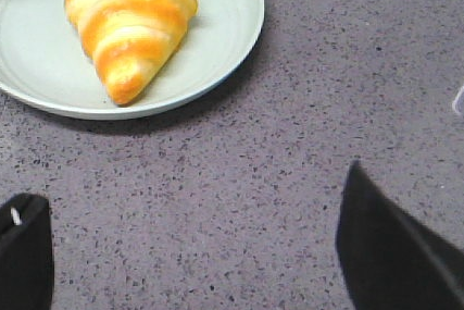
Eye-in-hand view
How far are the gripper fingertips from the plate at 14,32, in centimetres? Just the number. 27.2
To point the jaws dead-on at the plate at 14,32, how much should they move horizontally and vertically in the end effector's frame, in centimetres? 11.5 left and 2.3 down
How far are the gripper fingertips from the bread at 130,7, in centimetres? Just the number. 21.6
